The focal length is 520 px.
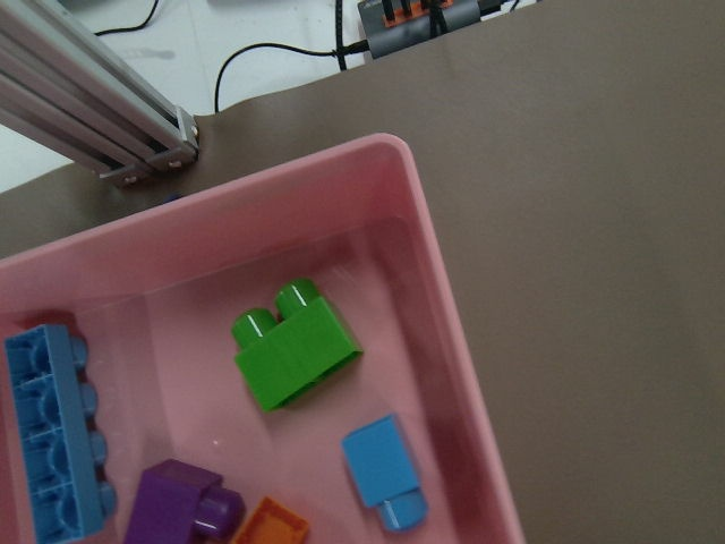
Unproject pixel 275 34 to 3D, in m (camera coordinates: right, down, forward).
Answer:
(-0.082, -0.221, 0.490)

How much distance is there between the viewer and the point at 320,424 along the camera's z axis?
323mm

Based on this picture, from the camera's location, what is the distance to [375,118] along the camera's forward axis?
0.349 m

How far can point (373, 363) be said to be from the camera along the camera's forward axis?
323 millimetres

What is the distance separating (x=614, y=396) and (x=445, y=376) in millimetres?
96

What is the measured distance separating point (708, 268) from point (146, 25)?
52.6 centimetres

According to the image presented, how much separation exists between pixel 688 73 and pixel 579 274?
5.61 inches

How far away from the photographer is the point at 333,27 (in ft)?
1.578

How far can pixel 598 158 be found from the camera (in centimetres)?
32.1

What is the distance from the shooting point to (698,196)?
30.8 cm

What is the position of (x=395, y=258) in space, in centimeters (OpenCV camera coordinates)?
(2.0, -0.7, 33.0)

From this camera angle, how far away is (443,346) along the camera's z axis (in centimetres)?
31.6

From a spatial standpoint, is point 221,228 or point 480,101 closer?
point 221,228

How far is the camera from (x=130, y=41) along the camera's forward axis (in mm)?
519

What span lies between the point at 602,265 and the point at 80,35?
0.304 m

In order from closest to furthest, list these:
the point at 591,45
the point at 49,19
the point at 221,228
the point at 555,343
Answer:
the point at 49,19 < the point at 221,228 < the point at 555,343 < the point at 591,45

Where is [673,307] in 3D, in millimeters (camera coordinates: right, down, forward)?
(178, 21, 301)

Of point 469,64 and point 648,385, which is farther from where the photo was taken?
point 469,64

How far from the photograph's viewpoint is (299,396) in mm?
328

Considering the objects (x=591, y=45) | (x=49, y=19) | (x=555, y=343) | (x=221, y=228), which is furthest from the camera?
(x=591, y=45)

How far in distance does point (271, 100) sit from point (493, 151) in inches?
6.10

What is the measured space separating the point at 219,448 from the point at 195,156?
194mm

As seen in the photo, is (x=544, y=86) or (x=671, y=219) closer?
(x=671, y=219)
